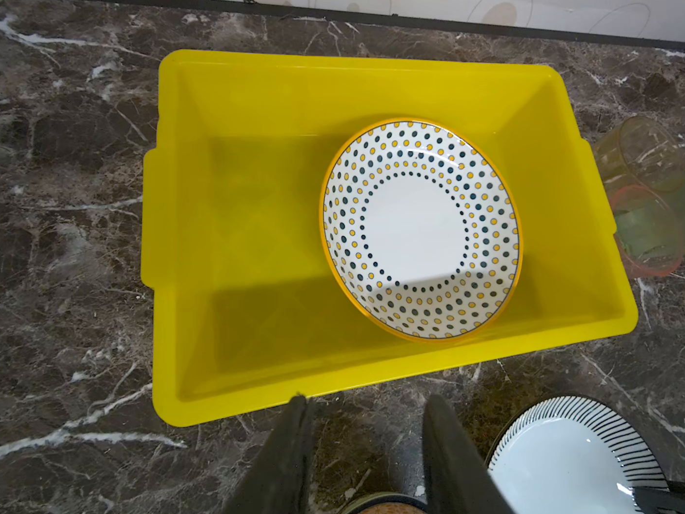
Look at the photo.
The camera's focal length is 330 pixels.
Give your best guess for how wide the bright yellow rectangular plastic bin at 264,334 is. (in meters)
Roughly 0.239 m.

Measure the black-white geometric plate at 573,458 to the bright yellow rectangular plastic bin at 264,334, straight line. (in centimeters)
31.4 cm

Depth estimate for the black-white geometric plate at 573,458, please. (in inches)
12.4 in or so.

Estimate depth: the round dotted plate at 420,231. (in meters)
About 0.330 m.

